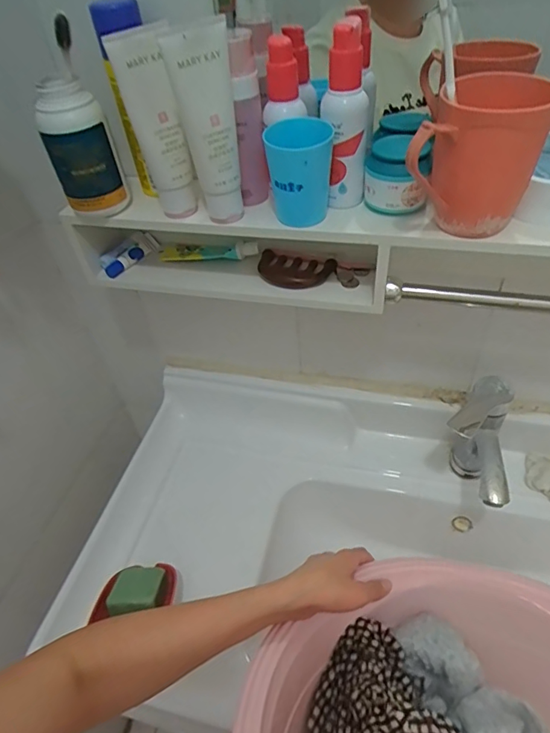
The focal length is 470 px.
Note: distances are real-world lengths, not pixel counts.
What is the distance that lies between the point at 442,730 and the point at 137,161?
611mm

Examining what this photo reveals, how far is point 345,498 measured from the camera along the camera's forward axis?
28.70 inches

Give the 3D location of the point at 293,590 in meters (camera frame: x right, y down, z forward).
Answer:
(0.017, 0.201, 0.418)

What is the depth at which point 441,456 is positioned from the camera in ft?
2.364

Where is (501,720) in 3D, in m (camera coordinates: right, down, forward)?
(0.210, 0.328, 0.431)

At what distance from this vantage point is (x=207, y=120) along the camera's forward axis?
0.423m

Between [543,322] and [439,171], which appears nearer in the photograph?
[439,171]

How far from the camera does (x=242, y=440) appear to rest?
790 mm

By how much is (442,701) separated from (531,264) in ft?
1.539

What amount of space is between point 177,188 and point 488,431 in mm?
476

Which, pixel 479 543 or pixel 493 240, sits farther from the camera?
pixel 479 543

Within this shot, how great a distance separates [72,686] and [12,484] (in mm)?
555

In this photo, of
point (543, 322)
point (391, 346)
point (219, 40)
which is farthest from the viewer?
point (391, 346)

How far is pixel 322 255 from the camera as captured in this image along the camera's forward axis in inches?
22.02

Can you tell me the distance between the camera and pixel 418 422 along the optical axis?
28.49 inches

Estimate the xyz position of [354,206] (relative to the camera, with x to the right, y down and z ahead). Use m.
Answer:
(0.082, -0.165, 0.479)

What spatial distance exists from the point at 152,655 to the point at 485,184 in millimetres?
466

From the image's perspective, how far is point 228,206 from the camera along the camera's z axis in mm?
474

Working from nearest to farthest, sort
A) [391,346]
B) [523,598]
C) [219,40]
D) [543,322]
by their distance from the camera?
[219,40]
[523,598]
[543,322]
[391,346]

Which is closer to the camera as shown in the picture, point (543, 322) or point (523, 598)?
point (523, 598)

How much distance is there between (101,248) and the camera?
59.1 cm

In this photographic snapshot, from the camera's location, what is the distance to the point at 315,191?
17.58 inches

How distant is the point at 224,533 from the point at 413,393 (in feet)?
1.203
